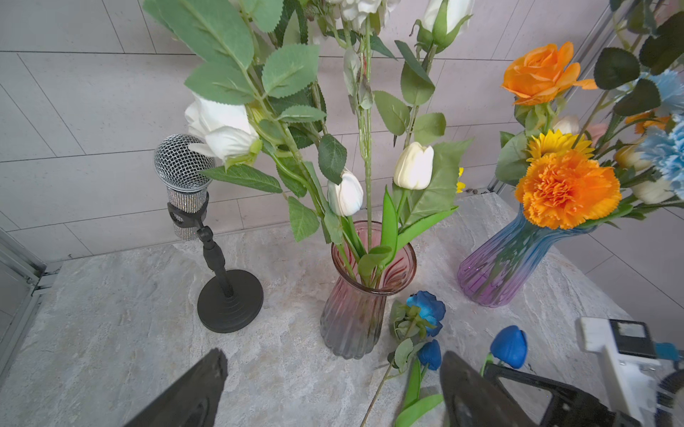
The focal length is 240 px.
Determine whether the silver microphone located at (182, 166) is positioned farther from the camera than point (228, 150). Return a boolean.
true
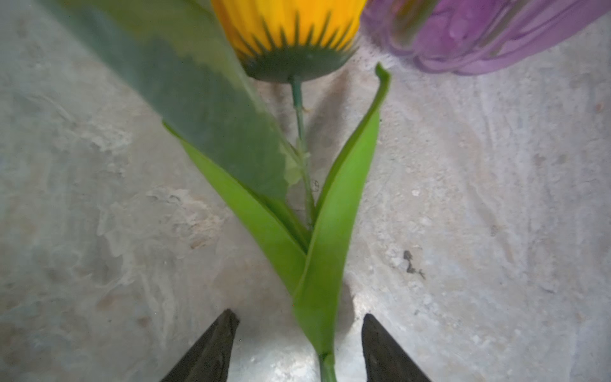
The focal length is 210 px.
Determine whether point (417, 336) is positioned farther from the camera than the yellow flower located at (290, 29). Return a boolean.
true
